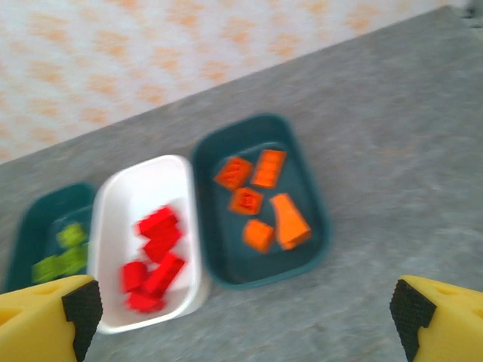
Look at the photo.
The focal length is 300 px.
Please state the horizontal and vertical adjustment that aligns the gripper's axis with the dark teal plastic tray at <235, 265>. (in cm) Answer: 1.3 cm to the left, 22.0 cm down.
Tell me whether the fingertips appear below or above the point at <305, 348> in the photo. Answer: Above.
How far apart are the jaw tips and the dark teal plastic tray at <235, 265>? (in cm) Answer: Approximately 33.4 cm.
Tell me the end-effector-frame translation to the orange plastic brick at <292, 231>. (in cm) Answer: 6.1 cm to the right, 15.6 cm down, 24.3 cm forward.
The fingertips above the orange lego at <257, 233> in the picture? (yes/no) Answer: No.
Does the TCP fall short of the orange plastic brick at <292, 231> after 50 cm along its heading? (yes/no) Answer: No.
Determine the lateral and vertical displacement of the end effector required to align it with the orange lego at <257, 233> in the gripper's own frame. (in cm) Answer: 1.7 cm to the right, 16.8 cm down.
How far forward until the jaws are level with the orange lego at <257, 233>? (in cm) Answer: Approximately 25.6 cm.
